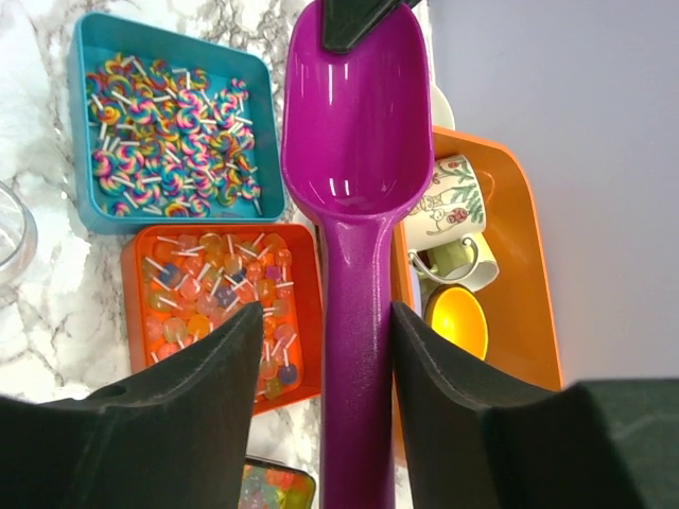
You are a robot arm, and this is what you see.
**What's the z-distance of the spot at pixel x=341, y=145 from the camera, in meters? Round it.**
0.18 m.

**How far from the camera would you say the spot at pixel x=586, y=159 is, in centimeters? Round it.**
54 cm.

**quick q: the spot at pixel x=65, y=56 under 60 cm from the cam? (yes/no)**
Yes.

